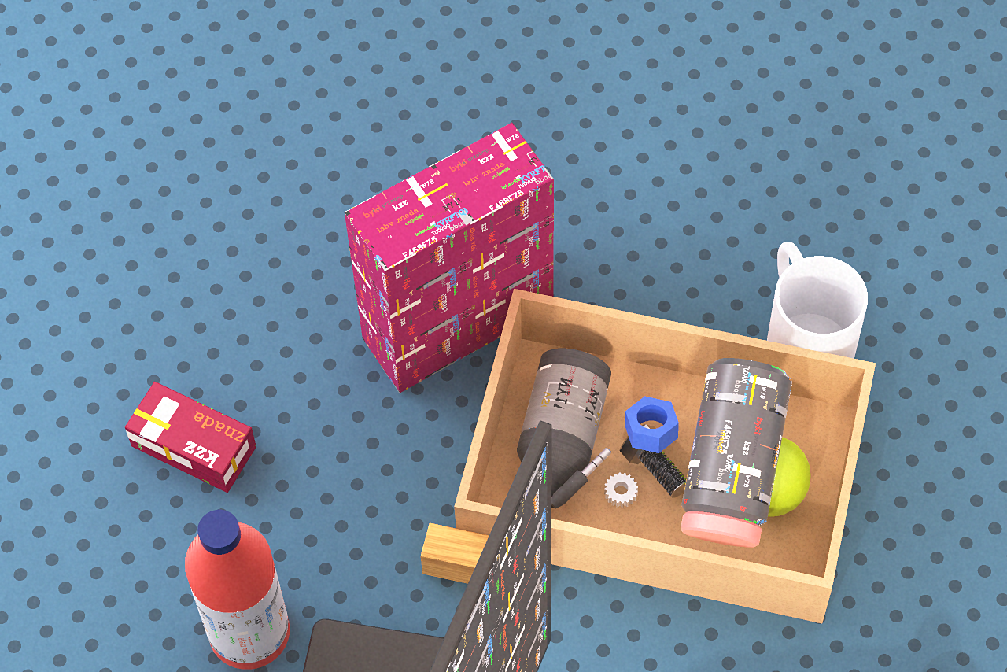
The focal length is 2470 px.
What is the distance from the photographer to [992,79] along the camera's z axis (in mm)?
2201

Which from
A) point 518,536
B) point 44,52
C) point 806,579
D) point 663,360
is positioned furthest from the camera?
point 44,52

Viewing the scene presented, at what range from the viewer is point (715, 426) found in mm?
1906

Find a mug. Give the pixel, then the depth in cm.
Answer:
[817,304], 207.4 cm

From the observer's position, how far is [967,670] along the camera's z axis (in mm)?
1946

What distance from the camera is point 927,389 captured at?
6.760ft

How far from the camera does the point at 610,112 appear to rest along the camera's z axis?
2191 millimetres

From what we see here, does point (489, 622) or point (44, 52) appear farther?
point (44, 52)

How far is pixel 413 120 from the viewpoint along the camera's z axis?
2191mm

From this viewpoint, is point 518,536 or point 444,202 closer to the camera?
point 518,536

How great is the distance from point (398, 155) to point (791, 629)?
54.9 centimetres

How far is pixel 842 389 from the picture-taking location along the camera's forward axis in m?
2.03

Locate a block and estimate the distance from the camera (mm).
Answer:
(451, 552), 1957 mm

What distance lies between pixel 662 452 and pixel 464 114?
38.0 cm

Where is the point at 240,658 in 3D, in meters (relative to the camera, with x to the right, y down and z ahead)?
(-0.206, 0.252, 1.933)

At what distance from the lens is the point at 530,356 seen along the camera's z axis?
6.813 feet

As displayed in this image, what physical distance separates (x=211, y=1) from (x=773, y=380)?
0.68 m

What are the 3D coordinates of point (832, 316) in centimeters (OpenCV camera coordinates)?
(27.8, -1.6, 208.1)

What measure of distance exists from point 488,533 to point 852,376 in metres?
0.32
